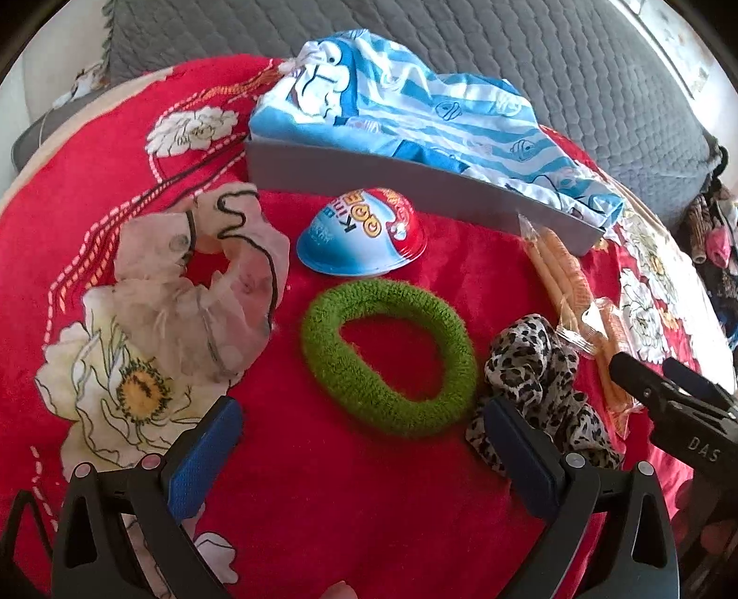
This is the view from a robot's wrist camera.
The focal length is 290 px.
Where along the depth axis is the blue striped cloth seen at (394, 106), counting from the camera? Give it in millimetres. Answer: 295 mm
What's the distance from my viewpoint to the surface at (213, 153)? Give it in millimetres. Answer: 183 mm
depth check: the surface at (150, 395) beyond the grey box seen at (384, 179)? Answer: no
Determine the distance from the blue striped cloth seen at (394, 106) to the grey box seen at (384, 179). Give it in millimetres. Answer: 198 mm
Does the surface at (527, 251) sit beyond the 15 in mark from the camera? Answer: no
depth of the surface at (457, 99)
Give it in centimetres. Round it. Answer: 28 cm
